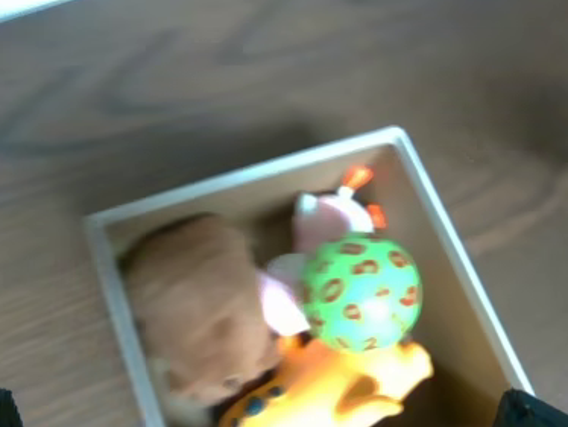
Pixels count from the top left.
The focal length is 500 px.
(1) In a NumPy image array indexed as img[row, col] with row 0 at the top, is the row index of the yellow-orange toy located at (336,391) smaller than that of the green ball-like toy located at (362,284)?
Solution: No.
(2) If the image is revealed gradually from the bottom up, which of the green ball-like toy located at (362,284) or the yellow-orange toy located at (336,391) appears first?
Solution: The yellow-orange toy.
